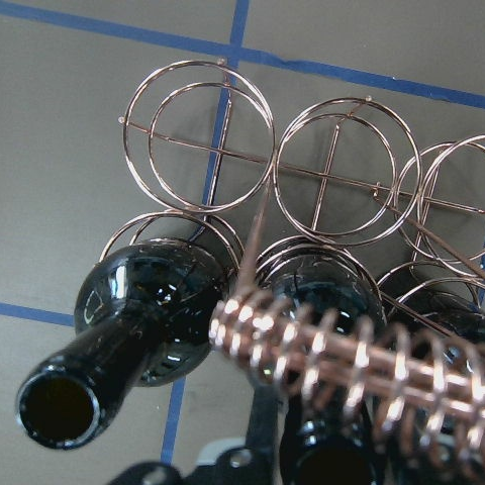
Query: Left or right of the gripper: the bottle at 148,300? Answer in a sentence.
Result: I'm going with left.
Query: How far away from the viewer does the bottle at 148,300 sit? Tell me briefly.
Result: About 20.1 cm from the camera.
Query: Gripper vs the bottle at 148,300 in the camera picture: move up or move down to point straight at it? Tell me briefly.
Result: Looks like up.
